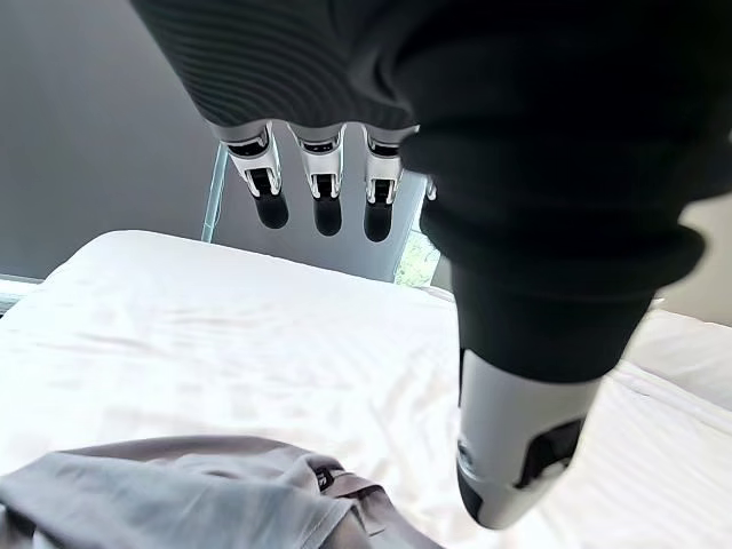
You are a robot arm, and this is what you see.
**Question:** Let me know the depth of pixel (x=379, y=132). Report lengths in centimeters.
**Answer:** It's 12.8 cm away.

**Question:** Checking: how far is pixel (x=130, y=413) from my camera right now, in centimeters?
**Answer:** 28.8 cm or so.

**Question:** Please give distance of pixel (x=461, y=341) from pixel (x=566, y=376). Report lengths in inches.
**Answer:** About 0.8 in apart.

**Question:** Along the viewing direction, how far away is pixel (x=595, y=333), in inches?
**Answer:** It's roughly 2.5 in from the lens.

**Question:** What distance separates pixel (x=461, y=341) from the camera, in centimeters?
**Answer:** Approximately 8.1 cm.

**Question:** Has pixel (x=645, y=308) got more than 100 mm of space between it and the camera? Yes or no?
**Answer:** No.

